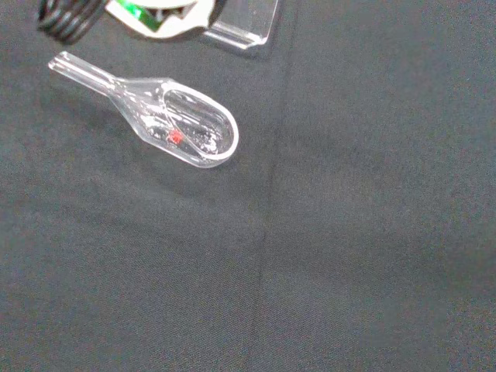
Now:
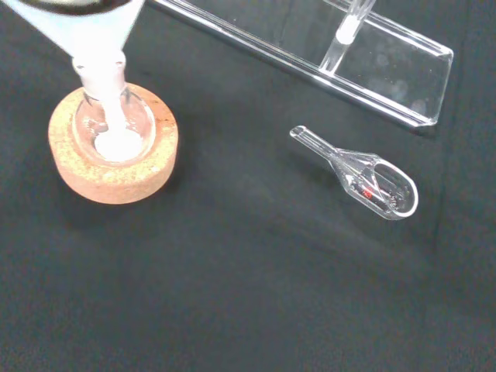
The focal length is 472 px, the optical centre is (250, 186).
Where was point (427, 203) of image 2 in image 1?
[260, 142]
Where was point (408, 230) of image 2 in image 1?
[236, 179]
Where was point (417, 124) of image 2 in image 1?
[245, 45]
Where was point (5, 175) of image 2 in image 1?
out of view
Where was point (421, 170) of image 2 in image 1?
[250, 101]
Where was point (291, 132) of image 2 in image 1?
[50, 62]
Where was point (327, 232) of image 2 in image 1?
[112, 195]
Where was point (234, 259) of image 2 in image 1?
out of view
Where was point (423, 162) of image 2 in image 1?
[253, 90]
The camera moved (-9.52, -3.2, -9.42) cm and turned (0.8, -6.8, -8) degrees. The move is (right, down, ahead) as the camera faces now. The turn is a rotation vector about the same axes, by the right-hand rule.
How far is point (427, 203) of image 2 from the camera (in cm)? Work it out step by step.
Match in image 1: (260, 142)
Lens distortion: small
Corrected for the turn = (260, 142) rotated by (-0.8, 6.8, 8) degrees = (322, 154)
Disparity in x = 322 - 427 = -105 px
Pixels from centre = 322 - 250 = 72 px
Depth = (focal length * move right - pixels from centre * move ahead) / disparity = (472 * (-9.52) - 72 * (-9.42)) / (-105) = (-4493.44 - (-678.24)) / (-105) = -3815.2 / (-105) = 36.3 cm
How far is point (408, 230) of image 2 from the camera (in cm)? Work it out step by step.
Match in image 1: (236, 179)
Lens distortion: small
Corrected for the turn = (236, 179) rotated by (-0.8, 6.8, 8) degrees = (293, 188)
Disparity in x = 293 - 408 = -115 px
Pixels from centre = 293 - 250 = 43 px
Depth = (focal length * move right - pixels from centre * move ahead) / disparity = (472 * (-9.52) - 43 * (-9.42)) / (-115) = (-4493.44 - (-405.06)) / (-115) = -4088.38 / (-115) = 35.6 cm
